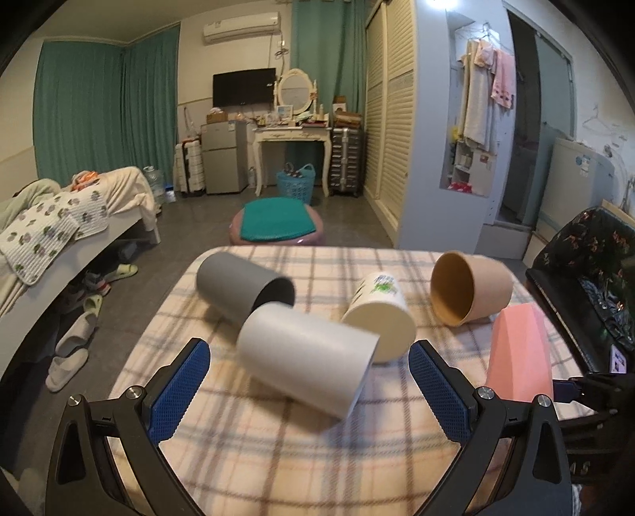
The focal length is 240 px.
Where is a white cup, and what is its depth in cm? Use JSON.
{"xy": [318, 361], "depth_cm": 15.5}
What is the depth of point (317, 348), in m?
0.16
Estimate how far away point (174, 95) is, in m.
2.11
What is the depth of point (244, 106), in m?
2.20
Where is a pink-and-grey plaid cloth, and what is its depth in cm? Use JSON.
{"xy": [248, 450], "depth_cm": 14.8}
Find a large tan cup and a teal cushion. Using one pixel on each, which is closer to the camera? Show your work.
Large tan cup: pixel (459, 274), depth ~ 27.2 cm
Teal cushion: pixel (270, 219), depth ~ 63.4 cm
Depths: 27.2 < 63.4
Closer: large tan cup
